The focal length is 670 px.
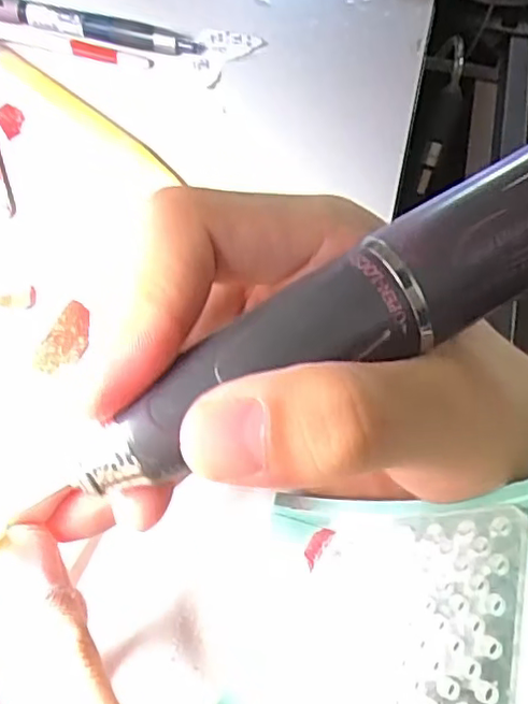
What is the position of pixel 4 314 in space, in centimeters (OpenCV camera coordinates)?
(-9.5, -1.4, 24.3)

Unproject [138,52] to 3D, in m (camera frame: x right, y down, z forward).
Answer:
(-0.061, -0.144, 0.332)

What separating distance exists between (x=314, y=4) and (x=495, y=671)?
1.120 ft

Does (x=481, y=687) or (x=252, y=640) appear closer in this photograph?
(x=481, y=687)

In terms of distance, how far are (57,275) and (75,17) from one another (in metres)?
0.16

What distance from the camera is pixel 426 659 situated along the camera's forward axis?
0.482 ft

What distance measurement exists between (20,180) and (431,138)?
1.030 feet

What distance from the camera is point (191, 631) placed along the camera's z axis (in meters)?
0.19

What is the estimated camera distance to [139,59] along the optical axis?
32.9 centimetres

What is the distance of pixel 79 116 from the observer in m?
0.30

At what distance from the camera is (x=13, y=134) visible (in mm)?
297

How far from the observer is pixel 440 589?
0.15m

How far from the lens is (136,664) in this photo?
180 millimetres

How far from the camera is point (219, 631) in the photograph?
7.25 inches

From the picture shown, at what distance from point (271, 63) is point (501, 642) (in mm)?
295

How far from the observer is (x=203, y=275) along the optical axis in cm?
13.6

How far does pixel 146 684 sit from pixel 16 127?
0.24 metres

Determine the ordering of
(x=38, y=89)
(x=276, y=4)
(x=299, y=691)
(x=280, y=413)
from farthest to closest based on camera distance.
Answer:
(x=276, y=4) > (x=38, y=89) > (x=299, y=691) > (x=280, y=413)

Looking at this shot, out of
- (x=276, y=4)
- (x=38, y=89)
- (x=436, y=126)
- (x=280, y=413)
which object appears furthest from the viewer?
(x=436, y=126)

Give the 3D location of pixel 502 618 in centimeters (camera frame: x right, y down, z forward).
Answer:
(5.0, 5.6, 13.9)

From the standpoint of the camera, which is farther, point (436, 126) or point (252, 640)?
point (436, 126)

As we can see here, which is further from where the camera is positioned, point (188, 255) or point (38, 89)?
point (38, 89)
